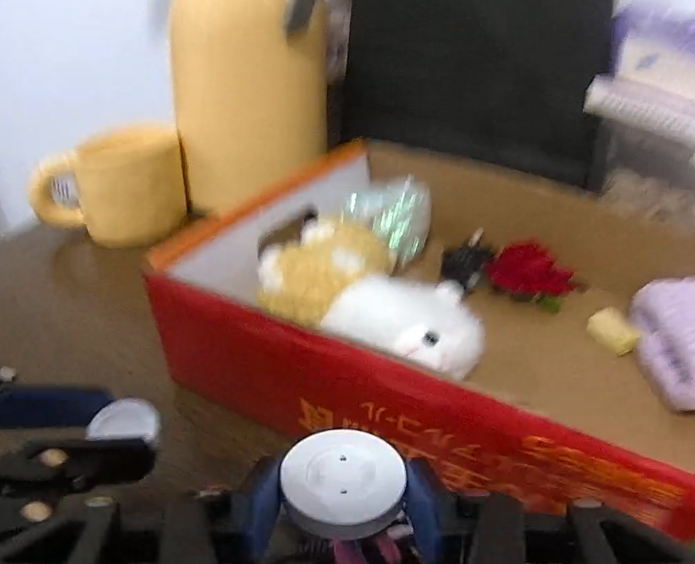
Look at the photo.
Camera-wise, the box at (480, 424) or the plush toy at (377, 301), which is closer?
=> The box
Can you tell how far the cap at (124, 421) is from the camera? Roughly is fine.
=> 7 in
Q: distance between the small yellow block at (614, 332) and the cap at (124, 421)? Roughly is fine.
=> 11 in
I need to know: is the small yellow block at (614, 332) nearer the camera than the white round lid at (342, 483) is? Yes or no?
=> No
